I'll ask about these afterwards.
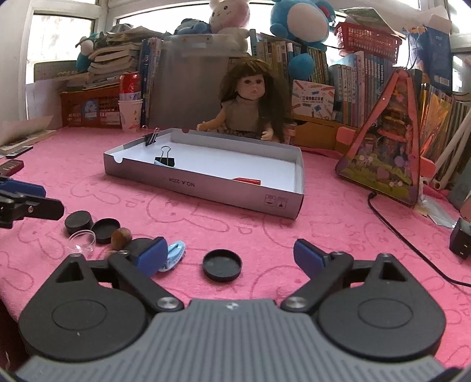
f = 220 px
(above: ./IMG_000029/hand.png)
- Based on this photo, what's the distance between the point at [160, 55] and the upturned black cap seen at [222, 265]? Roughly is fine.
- Around 65 cm, point to point.
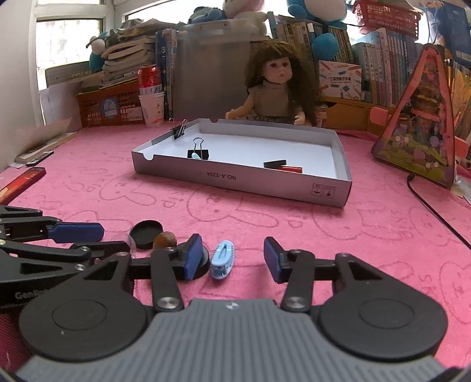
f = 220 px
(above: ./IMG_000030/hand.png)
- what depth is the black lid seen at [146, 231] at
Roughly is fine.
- Approximately 20 cm.
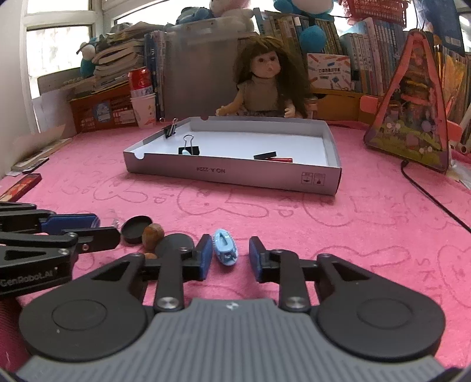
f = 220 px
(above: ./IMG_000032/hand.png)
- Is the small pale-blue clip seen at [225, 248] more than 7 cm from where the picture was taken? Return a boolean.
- True
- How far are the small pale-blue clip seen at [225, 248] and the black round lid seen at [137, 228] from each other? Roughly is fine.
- Just about 10 cm.
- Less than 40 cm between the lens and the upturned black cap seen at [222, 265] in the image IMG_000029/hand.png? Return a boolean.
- True
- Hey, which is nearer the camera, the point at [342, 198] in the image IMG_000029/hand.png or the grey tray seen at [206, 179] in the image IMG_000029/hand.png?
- the grey tray seen at [206, 179] in the image IMG_000029/hand.png
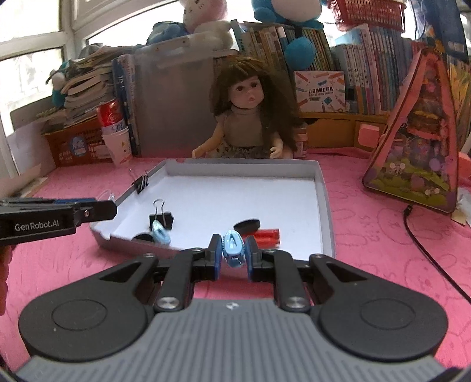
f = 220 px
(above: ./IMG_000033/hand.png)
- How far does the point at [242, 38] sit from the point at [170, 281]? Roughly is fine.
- Estimated: 55 cm.
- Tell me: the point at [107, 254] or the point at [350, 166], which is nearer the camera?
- The point at [107, 254] sits closer.
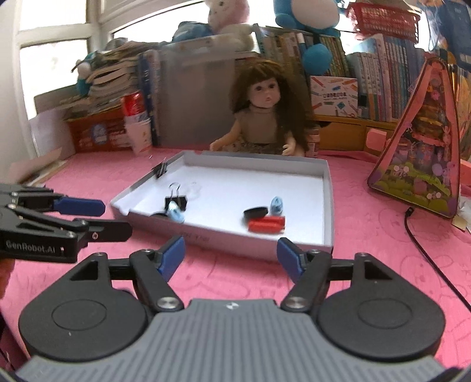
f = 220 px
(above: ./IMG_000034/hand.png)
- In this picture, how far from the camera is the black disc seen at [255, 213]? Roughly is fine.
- About 29 cm.
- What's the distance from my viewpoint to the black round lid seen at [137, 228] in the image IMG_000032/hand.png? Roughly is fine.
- About 20 cm from the camera.
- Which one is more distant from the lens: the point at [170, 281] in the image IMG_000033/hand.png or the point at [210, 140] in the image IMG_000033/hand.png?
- The point at [210, 140] in the image IMG_000033/hand.png is further away.
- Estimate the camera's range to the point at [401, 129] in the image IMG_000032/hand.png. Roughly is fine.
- Maybe 30 cm.
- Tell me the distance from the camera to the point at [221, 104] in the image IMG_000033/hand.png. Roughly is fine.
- Estimated at 42 cm.
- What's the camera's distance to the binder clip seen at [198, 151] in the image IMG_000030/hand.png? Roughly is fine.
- 34 cm or so.
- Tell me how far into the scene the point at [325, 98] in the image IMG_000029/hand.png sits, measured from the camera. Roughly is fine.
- Depth: 52 cm.
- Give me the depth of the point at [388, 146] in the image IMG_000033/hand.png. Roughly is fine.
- I'd say 27 cm.
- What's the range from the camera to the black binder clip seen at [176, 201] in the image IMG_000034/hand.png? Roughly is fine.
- Close to 32 cm.
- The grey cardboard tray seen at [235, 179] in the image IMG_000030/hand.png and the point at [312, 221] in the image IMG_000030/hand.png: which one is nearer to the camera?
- The point at [312, 221] in the image IMG_000030/hand.png, it seems.
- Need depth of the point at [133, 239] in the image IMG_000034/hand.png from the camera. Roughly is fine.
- It's about 27 cm away.
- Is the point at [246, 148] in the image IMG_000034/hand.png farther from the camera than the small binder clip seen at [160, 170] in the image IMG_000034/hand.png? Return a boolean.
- True
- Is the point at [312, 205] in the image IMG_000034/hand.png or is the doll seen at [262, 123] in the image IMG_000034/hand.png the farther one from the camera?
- My answer is the doll seen at [262, 123] in the image IMG_000034/hand.png.
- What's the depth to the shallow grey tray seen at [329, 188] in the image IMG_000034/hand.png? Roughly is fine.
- 30 cm or so.
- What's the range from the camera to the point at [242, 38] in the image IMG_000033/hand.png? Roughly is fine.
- It's about 45 cm away.
